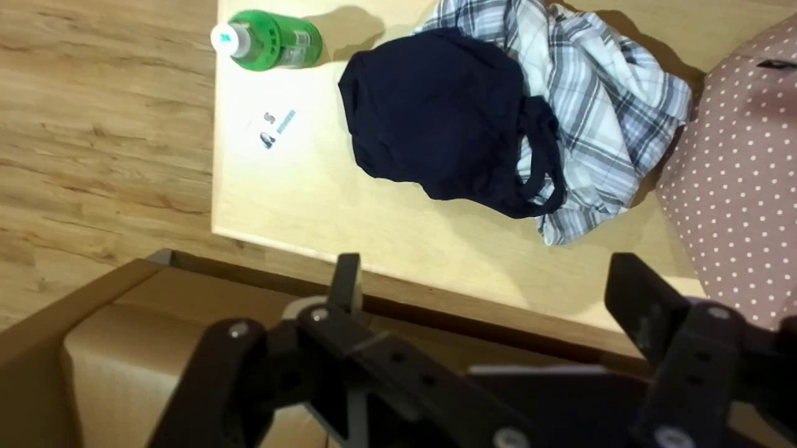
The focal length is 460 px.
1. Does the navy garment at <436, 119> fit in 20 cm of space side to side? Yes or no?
No
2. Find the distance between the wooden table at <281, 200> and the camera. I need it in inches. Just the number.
29.5
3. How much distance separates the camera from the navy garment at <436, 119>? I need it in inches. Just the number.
23.6
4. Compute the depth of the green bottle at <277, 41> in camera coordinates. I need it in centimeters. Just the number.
51.3
